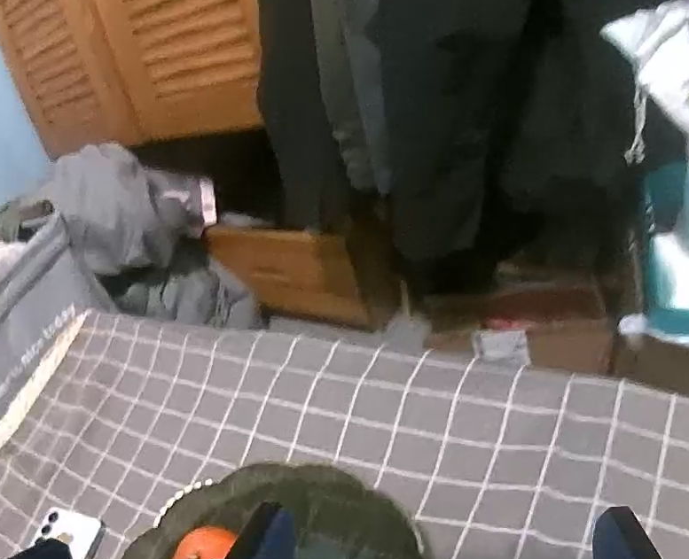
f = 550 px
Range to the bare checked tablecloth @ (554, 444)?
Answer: 0.337 m.
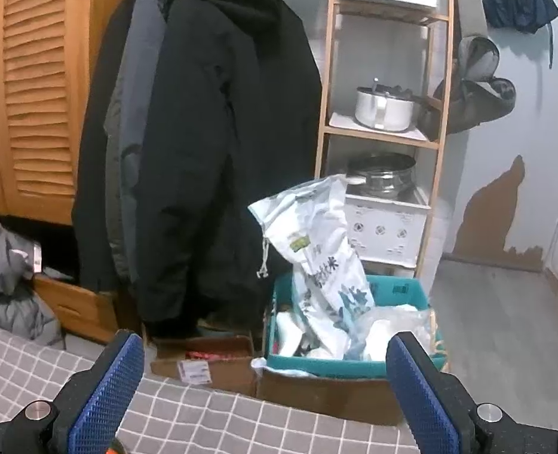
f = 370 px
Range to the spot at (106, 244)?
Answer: 0.757 m.
